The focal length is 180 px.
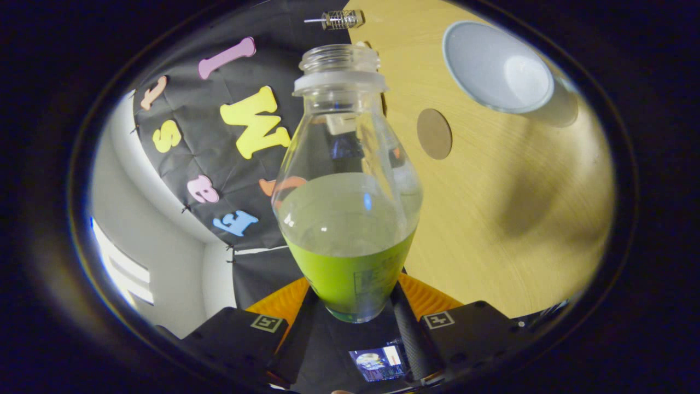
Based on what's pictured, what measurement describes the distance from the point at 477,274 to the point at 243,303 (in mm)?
1366

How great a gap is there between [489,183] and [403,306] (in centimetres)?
18.6

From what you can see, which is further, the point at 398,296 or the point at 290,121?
the point at 290,121

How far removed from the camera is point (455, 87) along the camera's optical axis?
159mm

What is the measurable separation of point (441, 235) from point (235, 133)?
90.6cm

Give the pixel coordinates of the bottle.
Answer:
(347, 219)

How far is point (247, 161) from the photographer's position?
747mm

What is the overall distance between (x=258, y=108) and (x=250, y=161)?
0.316 metres

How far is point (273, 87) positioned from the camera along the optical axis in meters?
0.499

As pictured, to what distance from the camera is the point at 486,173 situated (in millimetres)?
169

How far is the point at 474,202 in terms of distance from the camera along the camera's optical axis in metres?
0.207

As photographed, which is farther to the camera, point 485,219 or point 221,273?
point 221,273

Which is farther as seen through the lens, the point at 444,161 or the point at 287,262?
the point at 287,262

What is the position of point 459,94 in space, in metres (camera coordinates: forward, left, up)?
(0.161, -0.141, 0.165)

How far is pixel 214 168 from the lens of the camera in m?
0.719

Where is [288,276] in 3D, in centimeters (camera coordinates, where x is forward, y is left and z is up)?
(96.0, 42.0, -54.5)

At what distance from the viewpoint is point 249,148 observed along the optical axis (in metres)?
0.698

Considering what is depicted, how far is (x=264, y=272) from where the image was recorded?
100.3 centimetres
